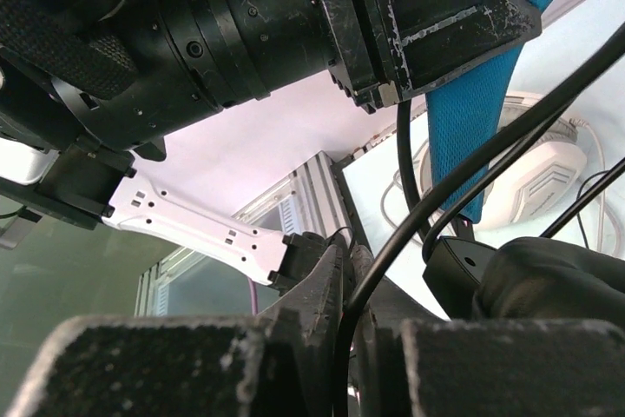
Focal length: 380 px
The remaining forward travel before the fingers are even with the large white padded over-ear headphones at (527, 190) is 19 centimetres.
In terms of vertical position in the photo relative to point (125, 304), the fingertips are further up.
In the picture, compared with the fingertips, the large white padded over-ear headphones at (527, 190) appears higher.
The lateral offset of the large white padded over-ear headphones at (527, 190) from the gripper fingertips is 20 centimetres right.
